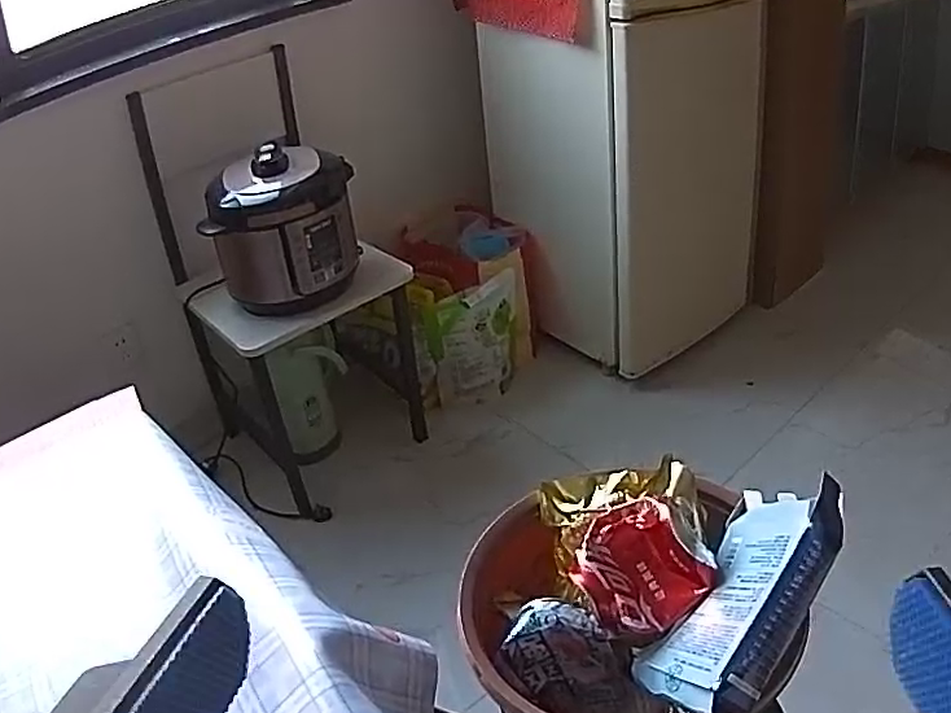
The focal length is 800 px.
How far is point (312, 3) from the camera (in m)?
1.55
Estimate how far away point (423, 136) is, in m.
1.91
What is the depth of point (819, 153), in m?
2.04
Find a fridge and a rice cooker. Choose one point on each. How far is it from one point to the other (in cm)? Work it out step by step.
Fridge: at (622, 140), depth ≈ 155.7 cm
Rice cooker: at (277, 222), depth ≈ 130.7 cm
Gap in the image plane ≈ 64.3 cm
Depth gap = 155.7 − 130.7 = 25.0 cm
Straight-line distance = √(gap in the image plane² + depth gap²) = √(64.3² + 25.0²) = 69.0 cm
